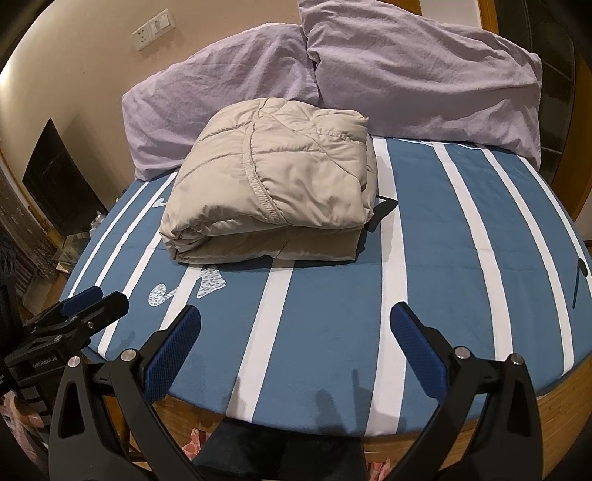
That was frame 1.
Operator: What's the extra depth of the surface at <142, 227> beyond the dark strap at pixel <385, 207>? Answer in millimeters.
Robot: about 118 mm
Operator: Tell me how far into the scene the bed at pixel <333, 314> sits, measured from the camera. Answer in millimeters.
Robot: about 221 mm
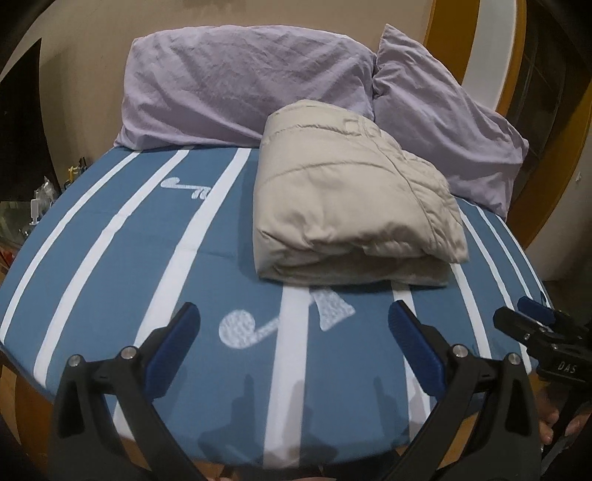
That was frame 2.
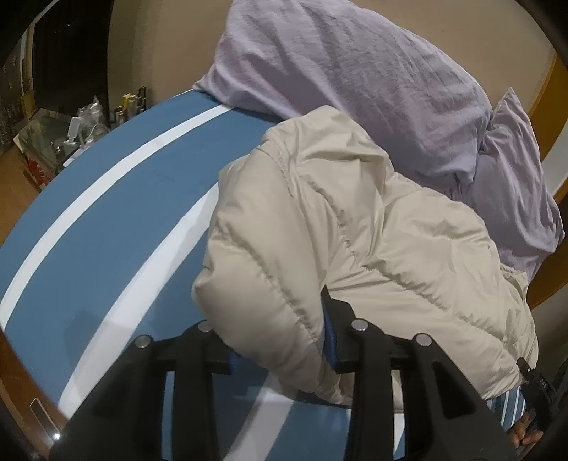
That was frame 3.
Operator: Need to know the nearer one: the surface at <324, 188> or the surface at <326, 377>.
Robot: the surface at <326, 377>
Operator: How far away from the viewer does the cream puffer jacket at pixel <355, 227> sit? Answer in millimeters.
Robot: about 150 mm
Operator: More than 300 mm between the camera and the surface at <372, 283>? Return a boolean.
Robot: false
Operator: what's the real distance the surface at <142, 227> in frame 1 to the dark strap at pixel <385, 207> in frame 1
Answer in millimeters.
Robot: about 476 mm
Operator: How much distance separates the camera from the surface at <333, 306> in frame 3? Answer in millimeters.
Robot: about 89 mm
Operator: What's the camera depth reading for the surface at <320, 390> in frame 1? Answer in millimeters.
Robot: about 173 mm
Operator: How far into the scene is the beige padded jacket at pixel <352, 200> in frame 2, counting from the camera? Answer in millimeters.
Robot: about 209 mm
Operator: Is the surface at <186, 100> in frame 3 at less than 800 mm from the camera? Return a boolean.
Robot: true
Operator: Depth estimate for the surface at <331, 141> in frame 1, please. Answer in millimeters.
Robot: about 246 mm
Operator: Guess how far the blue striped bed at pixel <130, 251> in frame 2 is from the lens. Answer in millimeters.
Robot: about 234 mm
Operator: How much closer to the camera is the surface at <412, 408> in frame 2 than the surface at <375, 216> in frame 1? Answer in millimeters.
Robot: 136 mm
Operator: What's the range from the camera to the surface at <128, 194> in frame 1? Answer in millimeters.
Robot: about 581 mm
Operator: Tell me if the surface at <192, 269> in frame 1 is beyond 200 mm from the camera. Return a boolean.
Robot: true
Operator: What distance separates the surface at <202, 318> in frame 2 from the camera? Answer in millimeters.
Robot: about 201 mm
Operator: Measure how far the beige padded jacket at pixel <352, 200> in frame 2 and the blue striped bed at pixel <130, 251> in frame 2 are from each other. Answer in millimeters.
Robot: about 269 mm
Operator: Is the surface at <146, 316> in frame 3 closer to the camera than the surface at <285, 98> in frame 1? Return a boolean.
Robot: true
